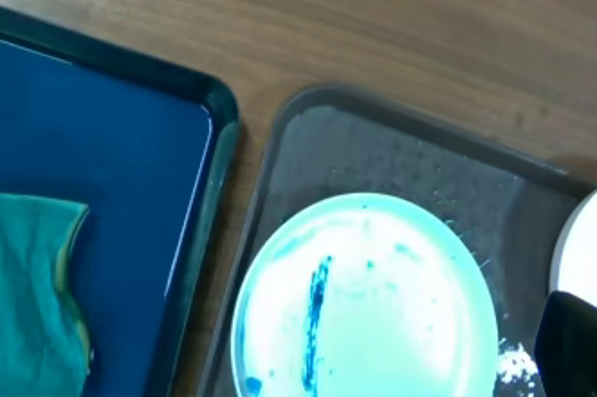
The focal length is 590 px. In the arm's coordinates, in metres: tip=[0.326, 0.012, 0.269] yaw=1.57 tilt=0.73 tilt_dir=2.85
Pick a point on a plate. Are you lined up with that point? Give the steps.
Plate: pixel (363, 341)
Where the gripper would land if lowered straight down: (128, 276)
Gap right in the picture: about 0.156 m
Gap up in the picture: about -0.042 m
Picture right, in the arm's axes = (cos(yaw), sin(yaw)) = (cos(1.57), sin(1.57)) = (0.001, 1.000)
Picture up, in the arm's axes = (-sin(yaw), cos(yaw)) = (-1.000, 0.001)
Move = gap right * picture right + gap up * picture up = 0.156 * (0.001, 1.000) + (-0.042) * (-1.000, 0.001) = (0.042, 0.156) m
Target = tip + move = (0.326, 0.012) + (0.042, 0.156) = (0.368, 0.168) m
Length of the move = sqrt(0.042^2 + 0.156^2) = 0.162 m
Lined up (within 0.02 m)? 0.162 >= 0.02, so no
